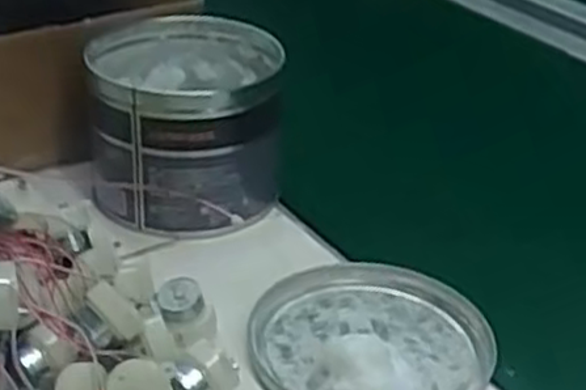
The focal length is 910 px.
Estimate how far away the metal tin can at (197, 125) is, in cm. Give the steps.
Opposite edges: (184, 15), (184, 235)
Actual size ≈ 15.0 cm
Size in pixels = 235 − 15 = 220 px
Distance from the camera = focal length × actual size / size in pixels = 910 × 15.0 / 220 = 62.0 cm
